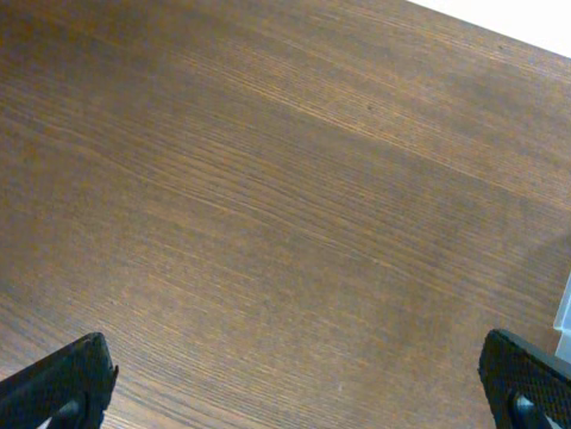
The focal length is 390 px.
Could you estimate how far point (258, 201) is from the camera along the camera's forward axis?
0.33m

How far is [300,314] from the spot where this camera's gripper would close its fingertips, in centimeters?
21.5

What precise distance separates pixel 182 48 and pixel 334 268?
9.50 inches

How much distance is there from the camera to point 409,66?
0.35 metres

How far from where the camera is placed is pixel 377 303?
1.001ft

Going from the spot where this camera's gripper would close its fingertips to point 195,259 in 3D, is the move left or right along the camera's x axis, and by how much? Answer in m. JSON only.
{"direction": "left", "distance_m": 0.076}

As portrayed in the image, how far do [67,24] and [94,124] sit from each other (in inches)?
4.18

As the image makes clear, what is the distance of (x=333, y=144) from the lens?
334mm

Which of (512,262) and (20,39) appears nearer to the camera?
(512,262)

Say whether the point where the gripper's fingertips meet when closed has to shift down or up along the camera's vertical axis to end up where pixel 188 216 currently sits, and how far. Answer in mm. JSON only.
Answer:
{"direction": "up", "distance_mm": 32}

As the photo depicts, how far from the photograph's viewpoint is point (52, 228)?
32.4 cm

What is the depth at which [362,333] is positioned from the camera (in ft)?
0.99

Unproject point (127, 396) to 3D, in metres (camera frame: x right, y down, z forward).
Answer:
(-0.119, 0.138, 0.296)

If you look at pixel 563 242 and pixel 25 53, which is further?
pixel 25 53

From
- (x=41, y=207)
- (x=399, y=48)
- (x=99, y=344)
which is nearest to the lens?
(x=99, y=344)

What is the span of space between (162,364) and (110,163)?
0.560ft

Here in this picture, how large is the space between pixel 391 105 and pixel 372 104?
0.02m

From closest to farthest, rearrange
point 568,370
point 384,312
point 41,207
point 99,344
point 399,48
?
1. point 568,370
2. point 99,344
3. point 384,312
4. point 41,207
5. point 399,48

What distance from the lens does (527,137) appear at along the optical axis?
1.086 feet

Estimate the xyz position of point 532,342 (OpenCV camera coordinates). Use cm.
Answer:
(19.6, 10.2, 29.6)

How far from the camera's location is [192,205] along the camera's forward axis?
32.6cm

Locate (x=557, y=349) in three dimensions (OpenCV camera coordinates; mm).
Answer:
(215, 107, 293)

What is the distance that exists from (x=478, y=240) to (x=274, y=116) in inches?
8.01

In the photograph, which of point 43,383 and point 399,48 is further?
point 399,48

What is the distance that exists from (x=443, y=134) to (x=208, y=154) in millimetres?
205

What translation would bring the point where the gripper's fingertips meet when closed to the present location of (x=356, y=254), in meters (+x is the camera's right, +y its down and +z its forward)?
(0.055, -0.001, 0.219)

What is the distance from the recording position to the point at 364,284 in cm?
30.9
